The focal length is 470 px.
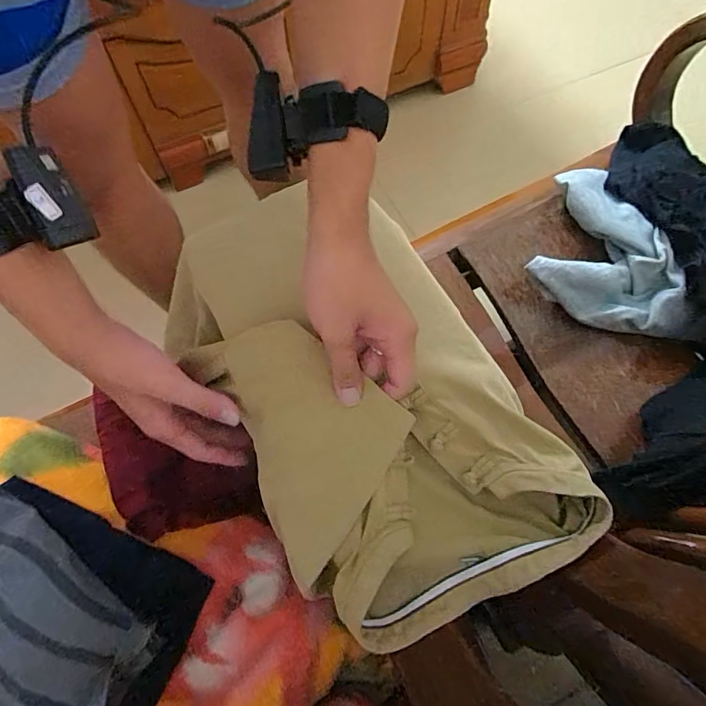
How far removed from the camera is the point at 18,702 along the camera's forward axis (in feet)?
1.31

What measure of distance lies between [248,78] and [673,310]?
669 millimetres

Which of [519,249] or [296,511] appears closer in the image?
[296,511]

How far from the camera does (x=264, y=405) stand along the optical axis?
395 millimetres

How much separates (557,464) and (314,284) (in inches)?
9.69

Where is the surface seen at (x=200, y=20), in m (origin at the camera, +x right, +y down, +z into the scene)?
(-0.192, -0.419, 0.592)

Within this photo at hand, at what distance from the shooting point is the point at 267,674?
0.42 metres

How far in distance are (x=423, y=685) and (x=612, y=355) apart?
0.51 meters

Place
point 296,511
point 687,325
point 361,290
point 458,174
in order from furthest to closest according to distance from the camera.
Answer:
point 458,174 → point 687,325 → point 296,511 → point 361,290

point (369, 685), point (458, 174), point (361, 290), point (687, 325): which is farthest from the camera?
point (458, 174)

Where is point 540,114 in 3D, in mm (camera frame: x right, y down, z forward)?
(750, -954, 1881)

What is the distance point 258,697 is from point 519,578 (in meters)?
0.25

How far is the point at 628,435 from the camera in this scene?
0.65 metres

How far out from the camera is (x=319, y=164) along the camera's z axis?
0.32 metres

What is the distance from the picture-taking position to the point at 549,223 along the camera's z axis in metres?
0.76

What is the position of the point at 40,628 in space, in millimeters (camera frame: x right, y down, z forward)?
(-274, 241, 412)

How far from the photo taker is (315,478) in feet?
1.28

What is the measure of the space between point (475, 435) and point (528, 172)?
5.449 feet

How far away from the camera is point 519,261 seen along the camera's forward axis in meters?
0.73

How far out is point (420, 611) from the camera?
0.37 meters

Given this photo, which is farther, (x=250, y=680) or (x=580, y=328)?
(x=580, y=328)

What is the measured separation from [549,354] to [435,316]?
353 mm

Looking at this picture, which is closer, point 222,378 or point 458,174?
point 222,378
